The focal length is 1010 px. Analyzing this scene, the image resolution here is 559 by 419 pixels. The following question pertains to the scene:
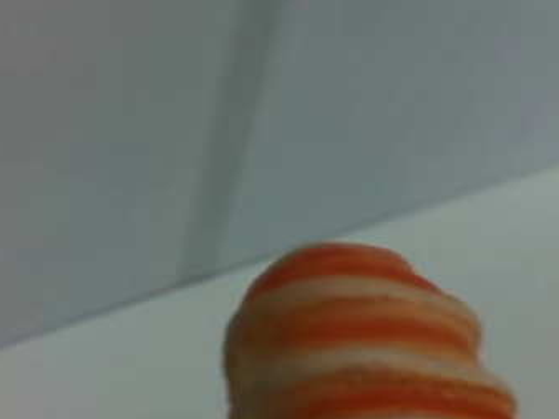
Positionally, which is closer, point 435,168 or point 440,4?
point 440,4

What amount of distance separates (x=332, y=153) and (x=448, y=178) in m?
0.096

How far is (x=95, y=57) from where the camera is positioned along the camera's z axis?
33.8cm

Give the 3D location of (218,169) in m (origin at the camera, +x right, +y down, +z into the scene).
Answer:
(-0.025, -0.017, 0.420)

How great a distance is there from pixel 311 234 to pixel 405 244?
0.054 meters

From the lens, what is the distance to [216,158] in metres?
0.414

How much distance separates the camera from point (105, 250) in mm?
417

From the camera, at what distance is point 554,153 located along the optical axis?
1.866 feet

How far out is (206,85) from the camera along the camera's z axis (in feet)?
1.239

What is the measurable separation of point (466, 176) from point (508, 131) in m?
0.031

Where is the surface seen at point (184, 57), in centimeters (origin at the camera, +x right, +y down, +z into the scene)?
(-3.4, -5.5, 36.1)

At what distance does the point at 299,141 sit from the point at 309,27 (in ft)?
0.209

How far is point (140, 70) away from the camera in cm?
35.4

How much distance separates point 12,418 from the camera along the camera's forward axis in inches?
16.03

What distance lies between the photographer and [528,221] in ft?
1.796

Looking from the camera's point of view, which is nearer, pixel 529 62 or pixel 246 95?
pixel 246 95

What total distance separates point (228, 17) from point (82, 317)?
6.30 inches

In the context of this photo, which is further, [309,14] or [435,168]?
[435,168]

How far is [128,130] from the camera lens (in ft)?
1.223

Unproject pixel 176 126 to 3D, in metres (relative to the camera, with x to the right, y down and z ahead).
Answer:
(-0.039, -0.032, 0.386)

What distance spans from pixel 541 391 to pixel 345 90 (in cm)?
16.3
